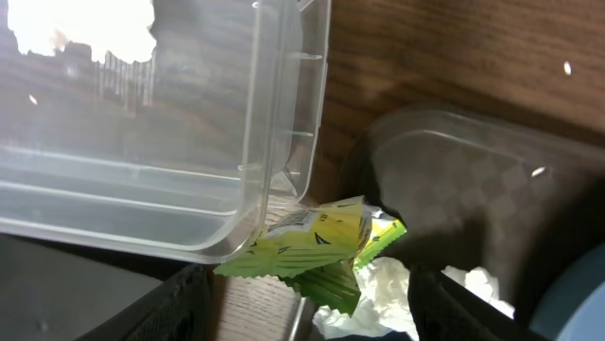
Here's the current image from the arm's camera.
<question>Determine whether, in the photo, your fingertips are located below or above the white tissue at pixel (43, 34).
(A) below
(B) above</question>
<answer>A</answer>
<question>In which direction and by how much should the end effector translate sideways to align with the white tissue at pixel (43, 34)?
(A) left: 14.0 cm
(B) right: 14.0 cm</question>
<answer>A</answer>
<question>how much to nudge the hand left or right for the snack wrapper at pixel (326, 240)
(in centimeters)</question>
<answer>right: 0.8 cm</answer>
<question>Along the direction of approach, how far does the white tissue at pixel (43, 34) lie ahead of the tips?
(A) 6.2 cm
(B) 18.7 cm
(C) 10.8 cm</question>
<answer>C</answer>
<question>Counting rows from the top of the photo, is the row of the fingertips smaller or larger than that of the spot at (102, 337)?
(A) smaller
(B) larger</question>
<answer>A</answer>
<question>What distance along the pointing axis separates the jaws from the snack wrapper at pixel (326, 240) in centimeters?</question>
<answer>0.7 cm</answer>
